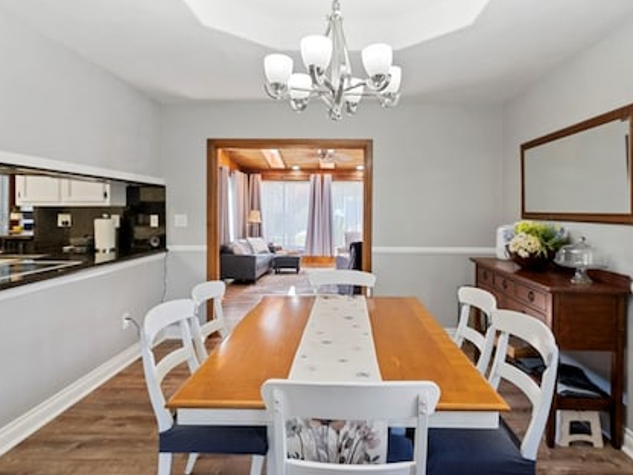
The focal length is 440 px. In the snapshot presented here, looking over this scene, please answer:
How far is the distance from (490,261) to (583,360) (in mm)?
983

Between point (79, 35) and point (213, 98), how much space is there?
151 cm

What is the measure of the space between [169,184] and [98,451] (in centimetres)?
261

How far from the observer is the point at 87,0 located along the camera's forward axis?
7.39ft

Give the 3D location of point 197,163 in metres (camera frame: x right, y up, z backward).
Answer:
(-1.17, 0.74, -4.44)

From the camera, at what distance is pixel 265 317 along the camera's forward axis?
7.30 ft

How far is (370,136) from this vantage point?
4.31 m

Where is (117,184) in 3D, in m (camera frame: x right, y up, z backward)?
(-1.73, 0.47, -4.00)

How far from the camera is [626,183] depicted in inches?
91.8

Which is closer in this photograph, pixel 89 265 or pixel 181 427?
pixel 181 427

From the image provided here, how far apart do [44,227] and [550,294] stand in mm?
3819

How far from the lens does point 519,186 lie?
3848mm

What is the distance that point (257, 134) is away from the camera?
4363mm

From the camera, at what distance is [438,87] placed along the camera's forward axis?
3623 millimetres

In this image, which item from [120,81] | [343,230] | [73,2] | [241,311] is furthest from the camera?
[343,230]

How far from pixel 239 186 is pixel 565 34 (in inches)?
310

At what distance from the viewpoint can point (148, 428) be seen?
8.85 feet

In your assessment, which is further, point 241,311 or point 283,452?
point 241,311

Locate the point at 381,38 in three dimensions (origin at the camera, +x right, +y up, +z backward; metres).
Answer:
(0.42, 1.29, -2.79)

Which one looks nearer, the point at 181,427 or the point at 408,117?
the point at 181,427

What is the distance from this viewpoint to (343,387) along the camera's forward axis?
109cm

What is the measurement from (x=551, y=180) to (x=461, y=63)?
1.12m

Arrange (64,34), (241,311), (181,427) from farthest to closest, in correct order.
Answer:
(241,311), (64,34), (181,427)
